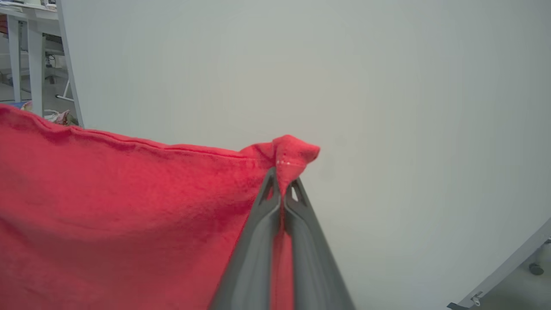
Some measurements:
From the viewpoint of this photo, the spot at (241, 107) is 18 inches away.
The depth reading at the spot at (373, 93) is 14 inches.
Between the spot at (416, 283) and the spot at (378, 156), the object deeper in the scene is the spot at (416, 283).
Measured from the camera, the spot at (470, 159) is 14 inches away.
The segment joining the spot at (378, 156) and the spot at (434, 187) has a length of 5 inches.
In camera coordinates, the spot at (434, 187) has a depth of 15 inches.
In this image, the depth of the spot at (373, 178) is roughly 17 inches.
